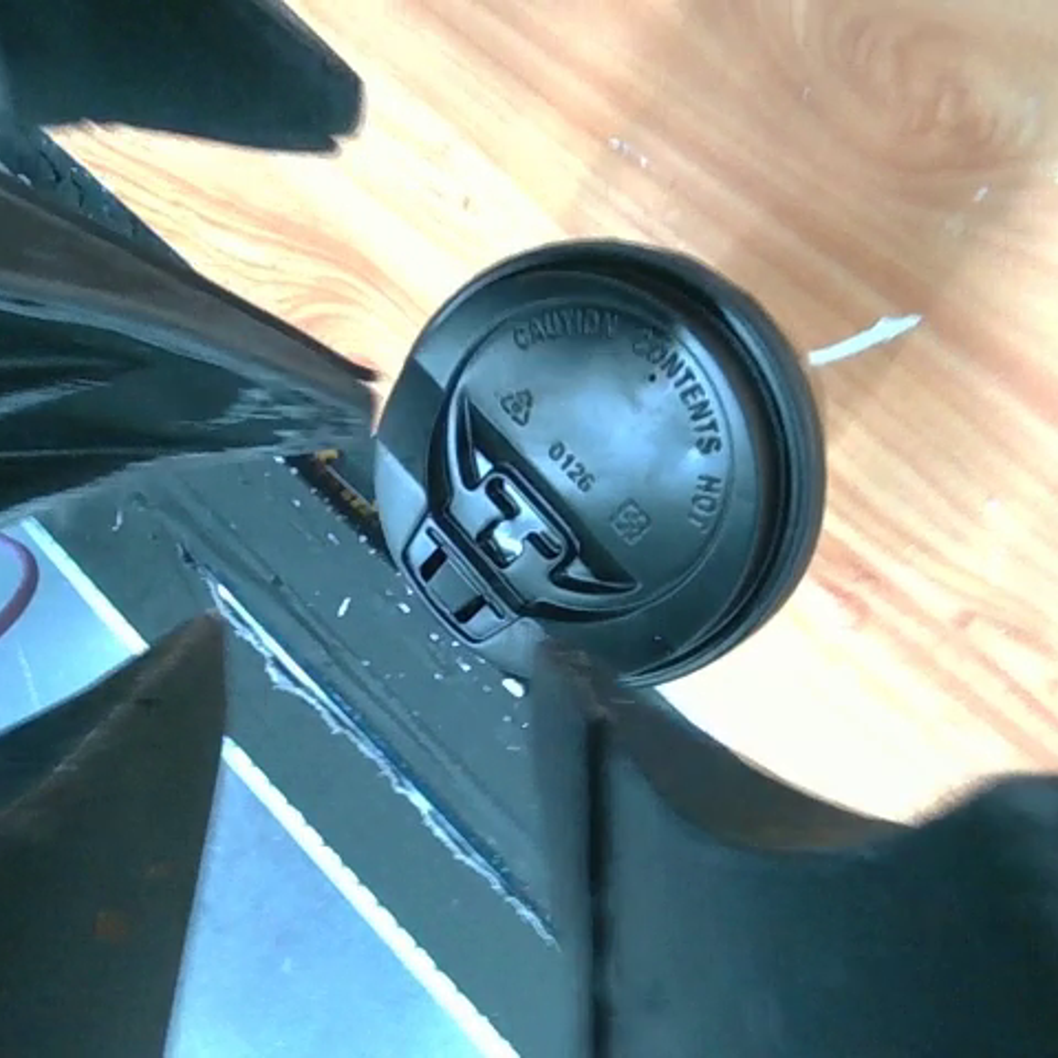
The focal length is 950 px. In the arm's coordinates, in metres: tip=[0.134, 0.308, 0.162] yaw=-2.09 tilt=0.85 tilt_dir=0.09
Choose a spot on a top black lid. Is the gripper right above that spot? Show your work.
Top black lid: at (600, 457)
Spot straight below the gripper: (518, 570)
Error right in the picture ~ 0.016 m
Error up in the picture ~ 0.024 m
Picture right, in the arm's axes = (cos(yaw), sin(yaw)) = (cos(-2.09), sin(-2.09)) = (-0.496, -0.868)
Picture up, in the arm's axes = (-sin(yaw), cos(yaw)) = (0.868, -0.496)
Move = error right * picture right + error up * picture up = 0.016 * (-0.496, -0.868) + 0.024 * (0.868, -0.496) = (0.013, -0.026) m
Target = tip + move = (0.134, 0.308) + (0.013, -0.026) = (0.147, 0.282) m
Length of the move = sqrt(0.013**2 + (-0.026)**2) = 0.029 m
Lined up (within 0.02 m)? 0.029 >= 0.02, so no
